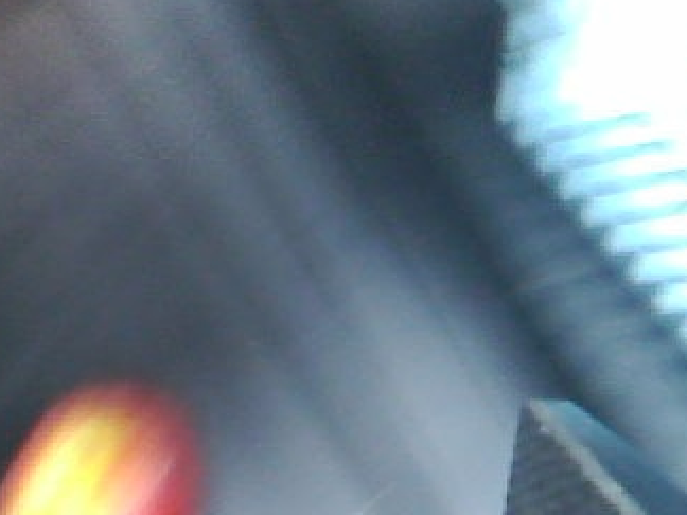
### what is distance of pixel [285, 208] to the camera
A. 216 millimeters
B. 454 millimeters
B

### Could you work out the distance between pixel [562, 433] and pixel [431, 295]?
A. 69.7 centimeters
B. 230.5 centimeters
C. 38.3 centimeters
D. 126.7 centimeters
C

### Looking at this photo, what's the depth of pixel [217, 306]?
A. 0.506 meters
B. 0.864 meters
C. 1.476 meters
A

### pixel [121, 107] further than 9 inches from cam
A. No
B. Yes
B

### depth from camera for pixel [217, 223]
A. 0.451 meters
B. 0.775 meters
A

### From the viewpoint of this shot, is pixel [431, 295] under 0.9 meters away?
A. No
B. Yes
B

